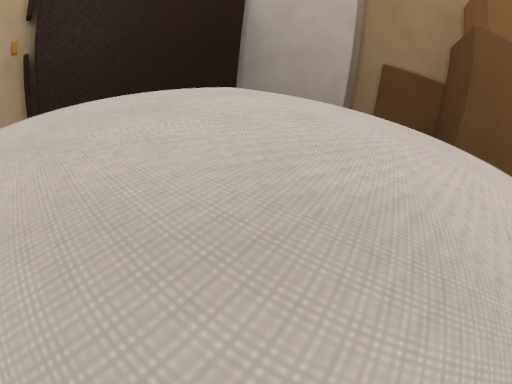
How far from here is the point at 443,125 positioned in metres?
1.29

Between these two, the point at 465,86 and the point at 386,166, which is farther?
the point at 465,86

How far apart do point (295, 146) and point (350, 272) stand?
17.3 centimetres

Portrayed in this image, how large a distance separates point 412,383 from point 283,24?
2297mm

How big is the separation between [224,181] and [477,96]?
1.63 meters

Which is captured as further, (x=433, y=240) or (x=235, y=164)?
(x=235, y=164)

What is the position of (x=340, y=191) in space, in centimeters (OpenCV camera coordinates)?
(6.2, 0.0, 15.3)

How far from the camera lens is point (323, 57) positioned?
1.60 metres

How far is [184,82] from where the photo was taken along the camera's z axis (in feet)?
5.31

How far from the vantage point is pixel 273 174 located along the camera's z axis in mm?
165

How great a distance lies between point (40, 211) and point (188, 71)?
187.7cm

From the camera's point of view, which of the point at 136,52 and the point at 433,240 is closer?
the point at 433,240

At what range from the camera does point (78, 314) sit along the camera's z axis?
5.1cm

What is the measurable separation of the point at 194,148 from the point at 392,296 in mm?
191

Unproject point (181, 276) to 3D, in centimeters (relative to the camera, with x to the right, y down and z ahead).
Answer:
(-2.9, 3.2, 7.7)

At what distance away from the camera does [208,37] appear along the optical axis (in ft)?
5.22

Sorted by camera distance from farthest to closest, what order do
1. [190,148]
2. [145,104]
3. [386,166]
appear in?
[145,104]
[386,166]
[190,148]

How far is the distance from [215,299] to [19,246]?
0.11 metres

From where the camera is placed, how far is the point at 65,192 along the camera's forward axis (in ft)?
0.37

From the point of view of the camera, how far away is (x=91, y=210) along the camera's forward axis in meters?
0.10

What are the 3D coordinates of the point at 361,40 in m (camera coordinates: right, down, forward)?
(1.019, -1.463, 1.598)

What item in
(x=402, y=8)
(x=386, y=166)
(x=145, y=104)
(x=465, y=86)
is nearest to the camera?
(x=386, y=166)

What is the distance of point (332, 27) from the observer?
1429 mm
